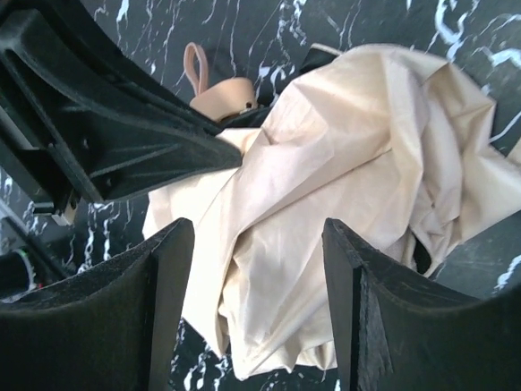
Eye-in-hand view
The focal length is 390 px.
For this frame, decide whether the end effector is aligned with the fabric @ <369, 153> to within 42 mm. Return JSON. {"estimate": false}
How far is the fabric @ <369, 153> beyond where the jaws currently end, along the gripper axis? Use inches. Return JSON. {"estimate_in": 2.0}
